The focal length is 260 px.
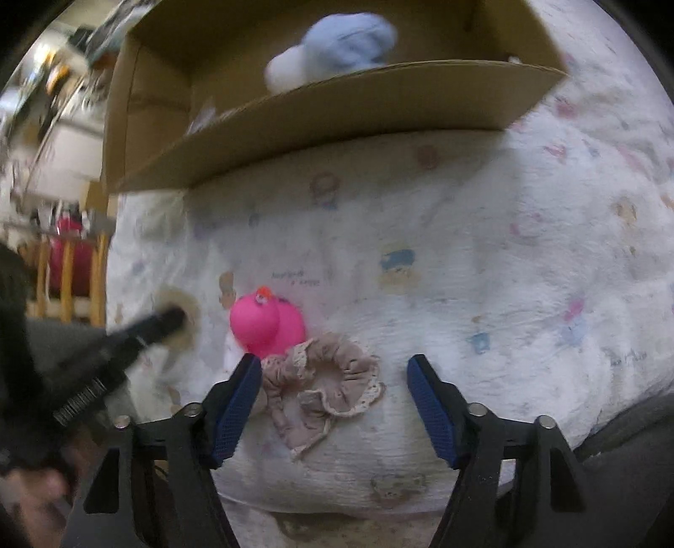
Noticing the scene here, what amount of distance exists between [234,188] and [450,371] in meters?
0.195

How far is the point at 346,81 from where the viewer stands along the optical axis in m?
0.074

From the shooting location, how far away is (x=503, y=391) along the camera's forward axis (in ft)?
0.321

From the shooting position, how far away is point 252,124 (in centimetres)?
10.3

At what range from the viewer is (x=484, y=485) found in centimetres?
4.3

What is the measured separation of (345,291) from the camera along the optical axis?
15.0 cm

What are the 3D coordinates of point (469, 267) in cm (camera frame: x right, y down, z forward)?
(6.9, -1.3, 12.1)

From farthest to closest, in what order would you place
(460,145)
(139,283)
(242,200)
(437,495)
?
(139,283), (242,200), (460,145), (437,495)

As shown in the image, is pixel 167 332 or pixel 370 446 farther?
pixel 167 332

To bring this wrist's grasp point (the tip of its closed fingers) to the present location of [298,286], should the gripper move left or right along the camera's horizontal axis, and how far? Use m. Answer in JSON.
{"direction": "left", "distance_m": 0.024}

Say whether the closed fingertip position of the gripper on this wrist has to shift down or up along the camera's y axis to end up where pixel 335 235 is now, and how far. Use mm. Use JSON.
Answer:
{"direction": "up", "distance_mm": 71}

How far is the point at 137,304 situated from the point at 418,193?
0.297 metres

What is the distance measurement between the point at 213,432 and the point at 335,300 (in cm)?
10.2

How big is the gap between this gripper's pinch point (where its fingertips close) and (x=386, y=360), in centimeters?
2.6

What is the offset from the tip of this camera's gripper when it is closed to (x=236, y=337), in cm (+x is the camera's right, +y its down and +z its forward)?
(-5.7, -1.1, 0.9)

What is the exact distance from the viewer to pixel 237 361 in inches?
5.30

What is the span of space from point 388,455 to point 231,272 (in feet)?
0.522

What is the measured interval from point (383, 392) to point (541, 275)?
0.337 ft

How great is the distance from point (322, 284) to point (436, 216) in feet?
0.255

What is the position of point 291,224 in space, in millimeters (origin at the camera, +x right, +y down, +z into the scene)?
(-29, -45, 167)

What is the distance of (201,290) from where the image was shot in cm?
19.2

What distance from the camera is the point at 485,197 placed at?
117 millimetres

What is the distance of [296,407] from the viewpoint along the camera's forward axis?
0.134 m

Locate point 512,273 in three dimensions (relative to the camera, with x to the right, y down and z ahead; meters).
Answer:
(0.090, -0.009, 0.110)

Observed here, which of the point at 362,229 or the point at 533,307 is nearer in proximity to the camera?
the point at 533,307

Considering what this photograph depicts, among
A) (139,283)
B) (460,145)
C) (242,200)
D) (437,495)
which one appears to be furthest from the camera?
(139,283)

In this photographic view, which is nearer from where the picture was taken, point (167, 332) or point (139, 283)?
point (167, 332)
